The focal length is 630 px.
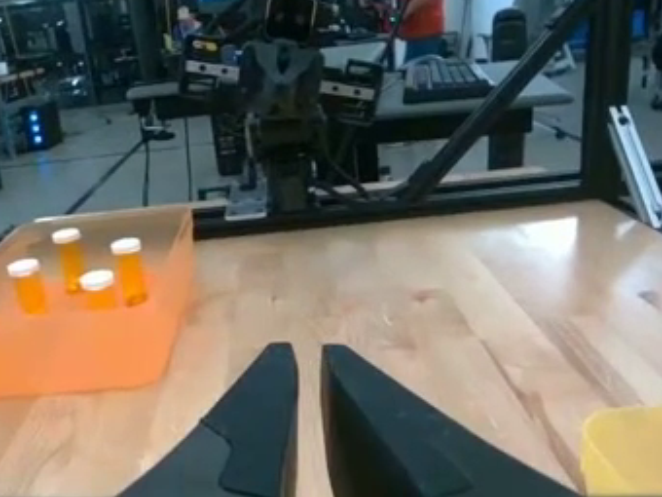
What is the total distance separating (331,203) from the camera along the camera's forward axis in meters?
0.779

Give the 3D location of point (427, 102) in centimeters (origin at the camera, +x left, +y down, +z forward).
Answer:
(-16.1, -24.9, 111.5)

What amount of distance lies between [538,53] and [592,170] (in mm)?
146

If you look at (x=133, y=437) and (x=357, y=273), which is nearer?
(x=133, y=437)

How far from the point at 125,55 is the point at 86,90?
395 mm

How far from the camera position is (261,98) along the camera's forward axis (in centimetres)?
53.8

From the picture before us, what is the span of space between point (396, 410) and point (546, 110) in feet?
3.618

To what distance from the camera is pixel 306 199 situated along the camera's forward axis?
75.7 centimetres

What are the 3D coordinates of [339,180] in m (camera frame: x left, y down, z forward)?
(-0.009, -0.087, 0.820)

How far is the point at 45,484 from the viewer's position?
34.7cm

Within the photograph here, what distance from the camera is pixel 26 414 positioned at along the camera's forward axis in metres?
0.416

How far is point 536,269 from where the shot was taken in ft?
1.938

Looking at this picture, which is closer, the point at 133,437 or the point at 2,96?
the point at 133,437

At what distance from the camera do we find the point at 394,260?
639 mm

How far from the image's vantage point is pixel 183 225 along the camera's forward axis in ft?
1.912

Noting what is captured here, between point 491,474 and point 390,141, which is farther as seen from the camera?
point 390,141

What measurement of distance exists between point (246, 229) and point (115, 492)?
1.422 feet

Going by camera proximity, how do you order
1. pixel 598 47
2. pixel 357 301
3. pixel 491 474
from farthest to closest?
1. pixel 598 47
2. pixel 357 301
3. pixel 491 474

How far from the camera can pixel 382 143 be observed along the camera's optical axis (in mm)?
1131

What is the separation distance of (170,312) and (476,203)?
413 mm

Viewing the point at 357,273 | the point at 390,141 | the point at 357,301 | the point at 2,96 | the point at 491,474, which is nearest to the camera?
the point at 491,474

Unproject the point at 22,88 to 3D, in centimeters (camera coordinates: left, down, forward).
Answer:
(226.7, -117.7, 441.2)

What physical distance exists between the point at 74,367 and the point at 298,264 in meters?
0.271
